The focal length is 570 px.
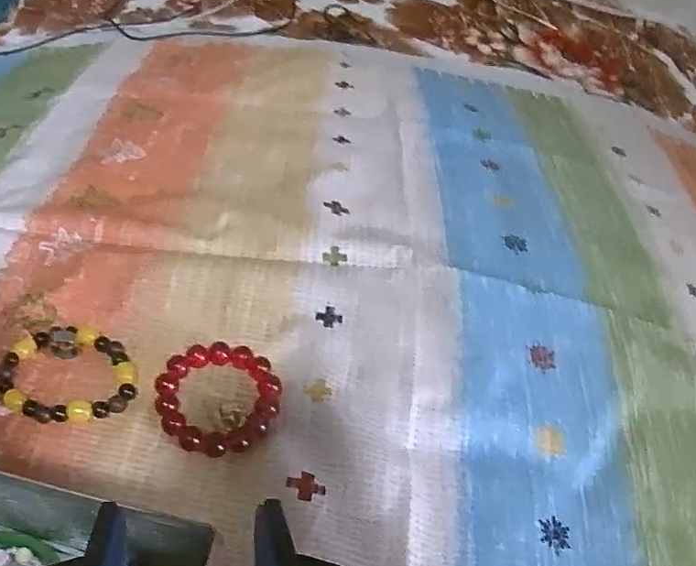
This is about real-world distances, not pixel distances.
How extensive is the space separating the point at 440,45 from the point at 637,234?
1.305 ft

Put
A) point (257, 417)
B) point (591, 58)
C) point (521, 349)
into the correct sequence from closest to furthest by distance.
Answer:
point (257, 417) < point (521, 349) < point (591, 58)

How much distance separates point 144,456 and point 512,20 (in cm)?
83.7

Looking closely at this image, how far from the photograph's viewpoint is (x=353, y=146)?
0.500 meters

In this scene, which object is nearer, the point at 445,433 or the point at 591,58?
the point at 445,433

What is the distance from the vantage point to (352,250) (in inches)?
15.45

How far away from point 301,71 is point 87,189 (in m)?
0.298

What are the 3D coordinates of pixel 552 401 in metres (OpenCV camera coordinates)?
(0.129, 0.066, 0.328)

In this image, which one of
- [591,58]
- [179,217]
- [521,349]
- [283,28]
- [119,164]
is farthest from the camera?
[591,58]

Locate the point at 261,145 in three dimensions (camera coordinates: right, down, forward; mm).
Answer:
(-71, -122, 485)

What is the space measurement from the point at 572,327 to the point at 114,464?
308 millimetres

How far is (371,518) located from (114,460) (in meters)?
0.134

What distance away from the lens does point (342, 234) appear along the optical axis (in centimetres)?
40.4

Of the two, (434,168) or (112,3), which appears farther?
(112,3)

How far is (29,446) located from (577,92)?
767 mm

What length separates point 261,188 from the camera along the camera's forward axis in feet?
1.433

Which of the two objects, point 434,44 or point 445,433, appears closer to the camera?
point 445,433

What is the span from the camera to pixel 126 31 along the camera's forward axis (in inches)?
26.69

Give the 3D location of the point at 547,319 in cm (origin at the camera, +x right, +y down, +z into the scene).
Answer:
(13.9, 2.0, 37.5)

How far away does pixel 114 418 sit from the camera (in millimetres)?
276

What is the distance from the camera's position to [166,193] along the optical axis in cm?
42.1

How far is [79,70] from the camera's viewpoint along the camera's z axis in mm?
585

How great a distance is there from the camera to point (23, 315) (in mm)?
314
